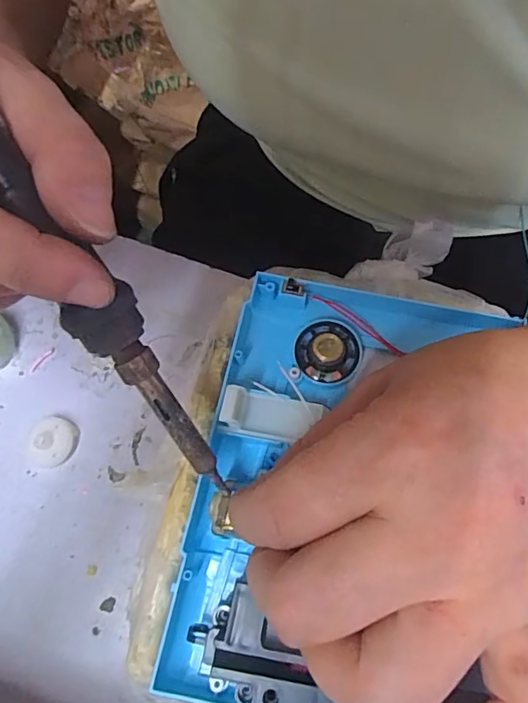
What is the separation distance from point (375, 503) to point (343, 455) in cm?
1.4

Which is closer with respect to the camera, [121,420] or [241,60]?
[241,60]

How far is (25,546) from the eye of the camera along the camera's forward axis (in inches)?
9.23

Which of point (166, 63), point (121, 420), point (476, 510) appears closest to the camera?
point (476, 510)

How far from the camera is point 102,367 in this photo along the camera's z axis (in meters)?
0.261

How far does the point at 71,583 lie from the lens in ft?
0.746

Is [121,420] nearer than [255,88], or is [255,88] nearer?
[255,88]

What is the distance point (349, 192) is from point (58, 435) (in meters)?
0.198

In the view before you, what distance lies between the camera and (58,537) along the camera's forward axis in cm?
23.5

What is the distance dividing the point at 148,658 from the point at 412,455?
0.128m

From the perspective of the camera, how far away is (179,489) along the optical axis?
0.198 metres

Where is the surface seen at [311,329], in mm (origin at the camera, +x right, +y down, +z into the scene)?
(23, -11, 222)

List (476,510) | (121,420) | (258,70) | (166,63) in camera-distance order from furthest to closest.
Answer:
(166,63) → (121,420) → (258,70) → (476,510)

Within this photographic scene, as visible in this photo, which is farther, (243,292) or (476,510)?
(243,292)

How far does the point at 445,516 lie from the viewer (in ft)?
0.387

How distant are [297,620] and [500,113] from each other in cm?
18.9

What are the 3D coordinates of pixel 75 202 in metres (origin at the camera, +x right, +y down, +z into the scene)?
(-0.051, -0.042, 0.141)

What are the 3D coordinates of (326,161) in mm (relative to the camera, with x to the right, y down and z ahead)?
(33, -98, 246)

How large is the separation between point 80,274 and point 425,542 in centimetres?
11.3

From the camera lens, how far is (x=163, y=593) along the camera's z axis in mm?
189

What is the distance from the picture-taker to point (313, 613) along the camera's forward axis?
0.122m

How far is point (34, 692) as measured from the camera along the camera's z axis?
21.2cm

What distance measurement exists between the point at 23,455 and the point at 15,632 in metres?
0.073
